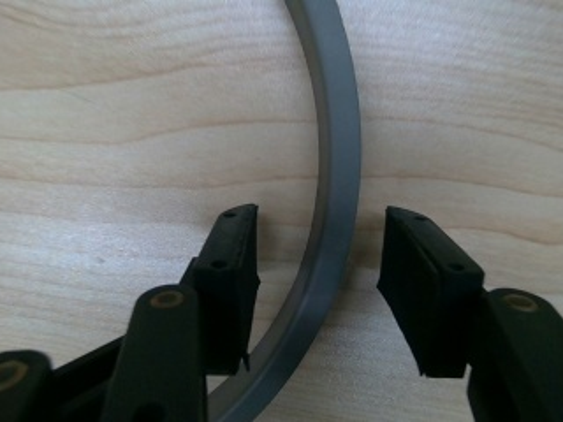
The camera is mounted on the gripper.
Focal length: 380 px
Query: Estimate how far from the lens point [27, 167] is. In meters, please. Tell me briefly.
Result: Point [27, 167] lies at roughly 0.109m from the camera.
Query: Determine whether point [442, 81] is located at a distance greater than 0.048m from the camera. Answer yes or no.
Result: yes
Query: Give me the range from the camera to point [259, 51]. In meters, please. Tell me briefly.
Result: The distance between the lens and point [259, 51] is 0.104m.
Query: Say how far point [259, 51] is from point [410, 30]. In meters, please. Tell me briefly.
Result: The distance of point [259, 51] from point [410, 30] is about 0.042m.
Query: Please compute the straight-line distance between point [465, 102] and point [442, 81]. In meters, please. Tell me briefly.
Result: As the crow flies, point [465, 102] to point [442, 81] is 0.009m.
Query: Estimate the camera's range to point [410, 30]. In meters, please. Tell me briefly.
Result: In this image, the depth of point [410, 30] is roughly 0.103m.
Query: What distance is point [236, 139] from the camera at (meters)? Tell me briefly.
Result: The distance from the camera to point [236, 139] is 0.108m.
